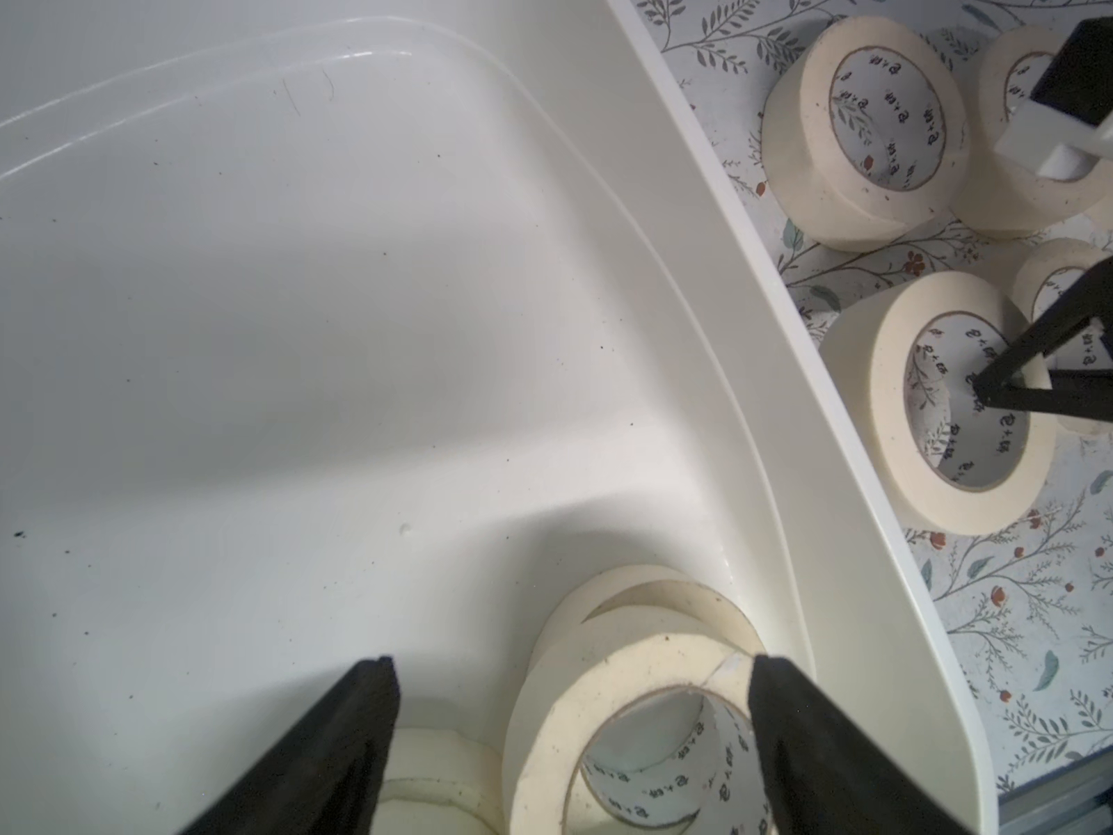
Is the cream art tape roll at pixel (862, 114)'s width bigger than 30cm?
No.
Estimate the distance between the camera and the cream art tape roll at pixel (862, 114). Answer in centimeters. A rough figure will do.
~31cm.
